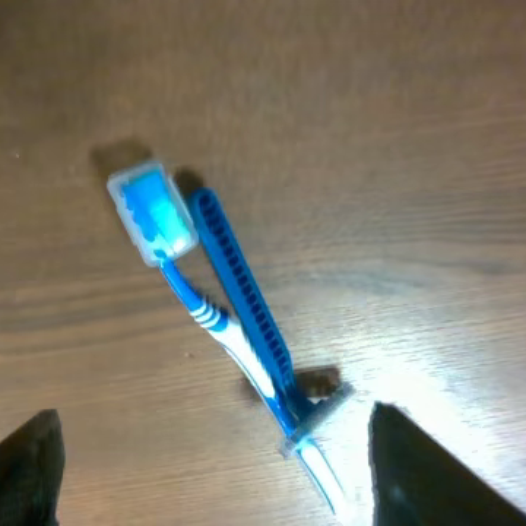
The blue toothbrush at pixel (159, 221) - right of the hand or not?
no
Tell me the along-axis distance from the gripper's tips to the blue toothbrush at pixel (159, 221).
9.9 centimeters
